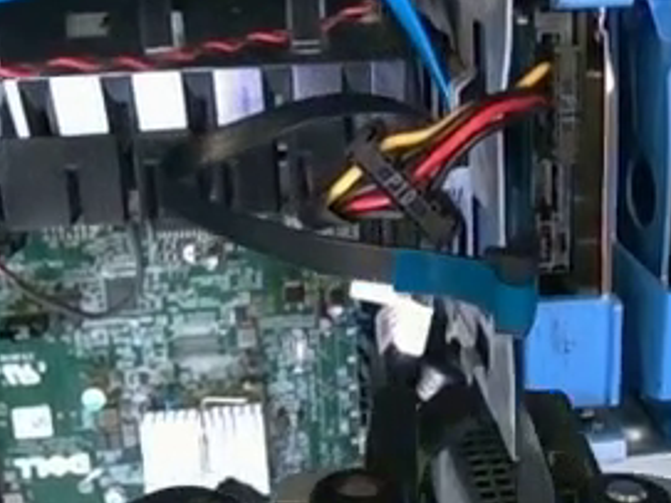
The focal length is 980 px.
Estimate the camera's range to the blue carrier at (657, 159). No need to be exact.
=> The blue carrier at (657, 159) sits about 241 millimeters away.
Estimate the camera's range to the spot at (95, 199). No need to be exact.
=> The spot at (95, 199) sits about 268 millimeters away.
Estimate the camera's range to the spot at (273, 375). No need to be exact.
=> The spot at (273, 375) sits about 372 millimeters away.
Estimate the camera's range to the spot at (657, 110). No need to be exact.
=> The spot at (657, 110) sits about 236 millimeters away.
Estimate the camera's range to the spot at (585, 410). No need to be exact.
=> The spot at (585, 410) sits about 229 millimeters away.
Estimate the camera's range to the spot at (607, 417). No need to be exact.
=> The spot at (607, 417) sits about 232 millimeters away.
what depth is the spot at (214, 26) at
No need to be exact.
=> About 246 millimeters from the camera.
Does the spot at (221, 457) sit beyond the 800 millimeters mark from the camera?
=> No
